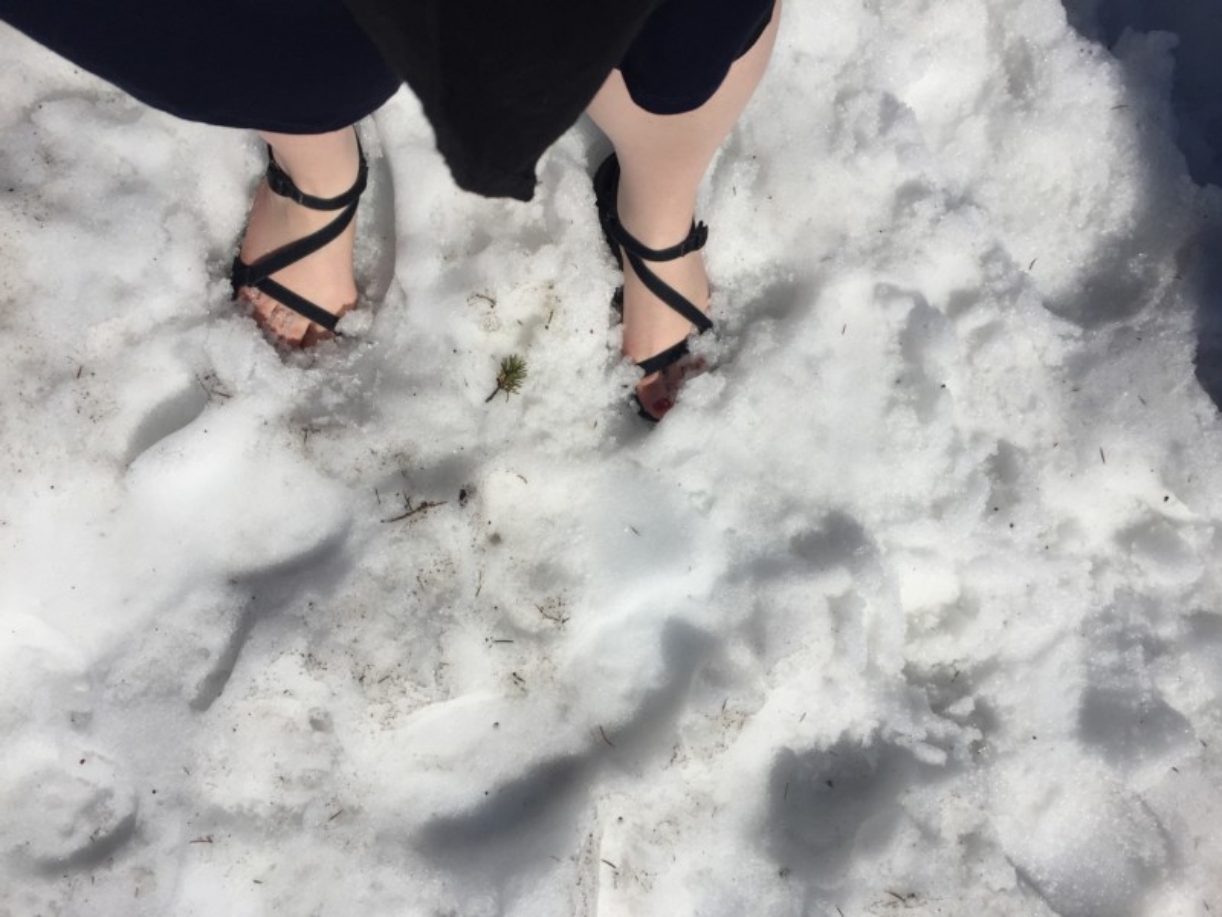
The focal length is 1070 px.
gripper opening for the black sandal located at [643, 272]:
7.5 cm
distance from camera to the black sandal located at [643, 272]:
82.9 cm
